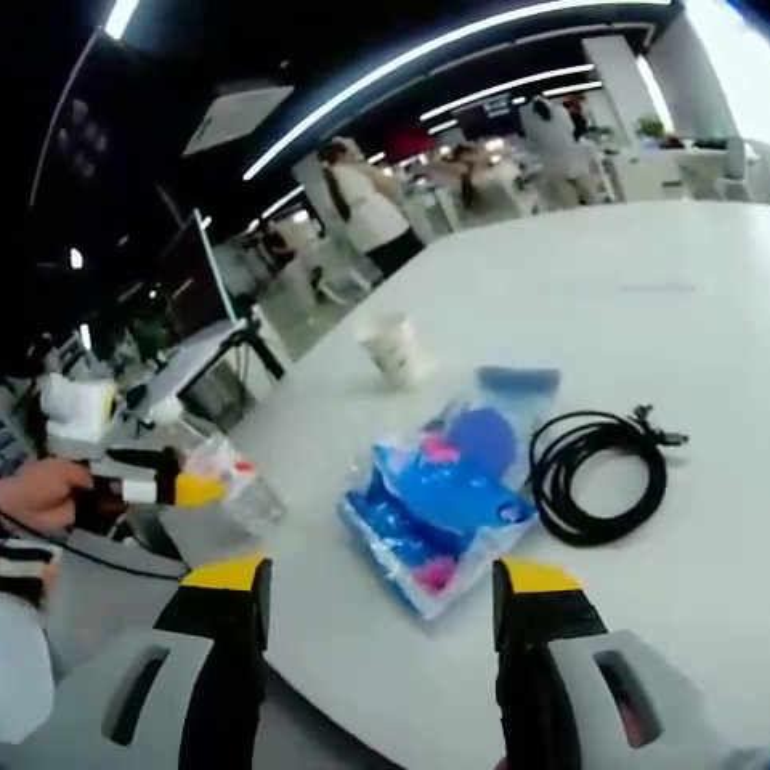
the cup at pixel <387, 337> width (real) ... 2.2 in
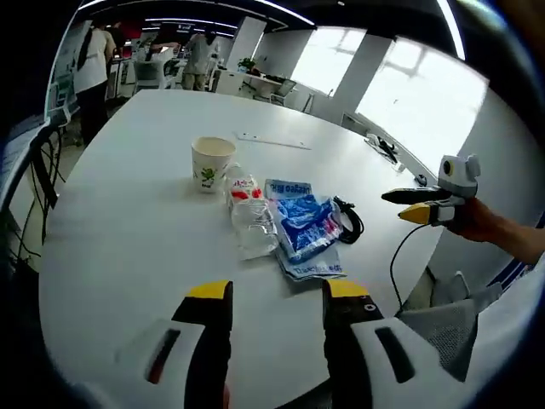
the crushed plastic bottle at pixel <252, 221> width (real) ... 2.1 in
